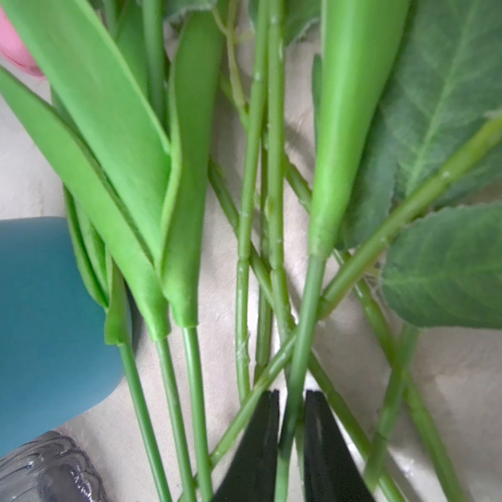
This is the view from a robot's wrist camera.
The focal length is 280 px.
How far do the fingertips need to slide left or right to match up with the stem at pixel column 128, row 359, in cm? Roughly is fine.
left: 8 cm
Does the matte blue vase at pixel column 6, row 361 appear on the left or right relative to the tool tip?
left
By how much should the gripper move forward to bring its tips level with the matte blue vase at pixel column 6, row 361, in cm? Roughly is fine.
1 cm
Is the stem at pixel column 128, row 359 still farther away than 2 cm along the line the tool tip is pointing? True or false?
true
